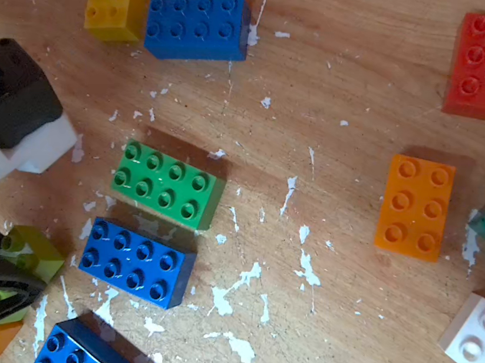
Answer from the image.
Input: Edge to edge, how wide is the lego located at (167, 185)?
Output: roughly 3.1 cm
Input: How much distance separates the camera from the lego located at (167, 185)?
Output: roughly 23.9 cm
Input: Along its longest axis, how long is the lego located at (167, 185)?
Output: roughly 6.7 cm
